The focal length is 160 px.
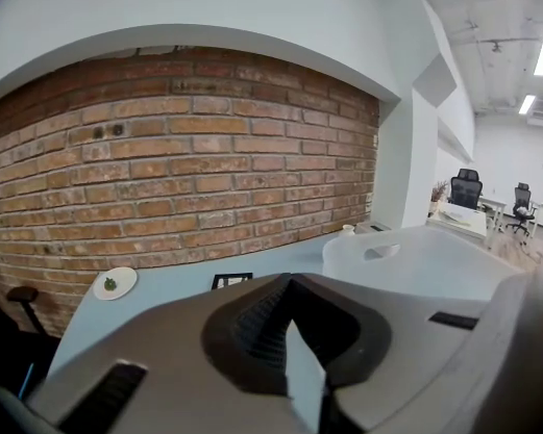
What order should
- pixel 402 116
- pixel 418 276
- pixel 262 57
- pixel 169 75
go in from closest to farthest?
pixel 418 276, pixel 169 75, pixel 262 57, pixel 402 116

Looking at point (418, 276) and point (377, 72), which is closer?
point (418, 276)

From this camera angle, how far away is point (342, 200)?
26.15 inches

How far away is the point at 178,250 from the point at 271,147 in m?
0.454

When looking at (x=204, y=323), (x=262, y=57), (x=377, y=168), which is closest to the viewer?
(x=204, y=323)

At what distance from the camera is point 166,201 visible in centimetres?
41.9

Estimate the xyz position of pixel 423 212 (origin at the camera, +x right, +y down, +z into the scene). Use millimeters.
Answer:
(908, 6, 702)

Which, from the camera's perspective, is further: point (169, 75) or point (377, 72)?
point (377, 72)

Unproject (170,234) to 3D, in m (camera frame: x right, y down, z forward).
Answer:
(-0.318, 0.062, 0.457)

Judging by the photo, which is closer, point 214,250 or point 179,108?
point 179,108

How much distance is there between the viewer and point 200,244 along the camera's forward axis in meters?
0.501

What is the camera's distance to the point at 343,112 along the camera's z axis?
0.516 meters

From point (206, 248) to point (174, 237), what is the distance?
109 mm

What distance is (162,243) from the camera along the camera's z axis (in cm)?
45.3

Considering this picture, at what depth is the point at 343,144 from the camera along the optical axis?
0.567 metres

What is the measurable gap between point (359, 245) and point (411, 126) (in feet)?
2.254

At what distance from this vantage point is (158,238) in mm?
446

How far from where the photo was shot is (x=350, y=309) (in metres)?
0.061

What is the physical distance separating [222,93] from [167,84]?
162 mm

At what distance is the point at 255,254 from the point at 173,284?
283mm

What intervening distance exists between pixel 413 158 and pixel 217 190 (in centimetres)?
81.3

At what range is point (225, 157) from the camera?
1.430 feet

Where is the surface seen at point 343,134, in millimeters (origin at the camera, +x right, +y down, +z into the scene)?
(297, -338, 552)
